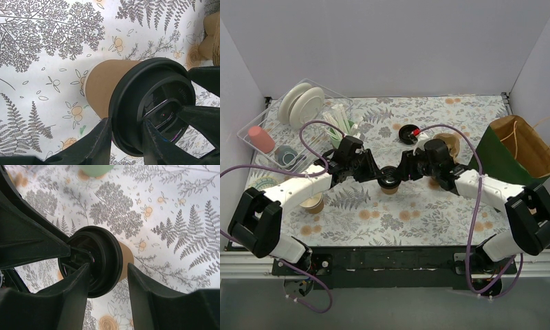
pointing line of jaws within 0.9 centimetres of the black lid at pixel (127, 93)
no
